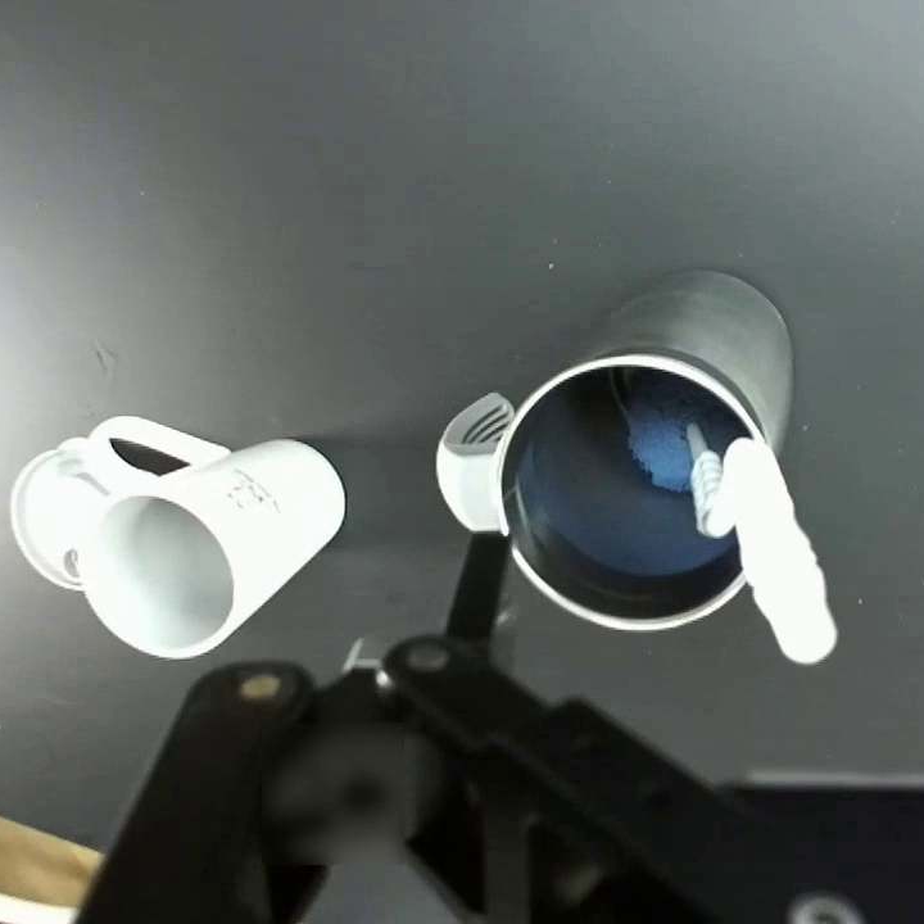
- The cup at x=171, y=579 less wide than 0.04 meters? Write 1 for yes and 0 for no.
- 0
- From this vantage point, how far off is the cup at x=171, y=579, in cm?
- The depth is 49.1 centimeters.
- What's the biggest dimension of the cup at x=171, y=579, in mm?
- Around 140 millimeters, longest side.
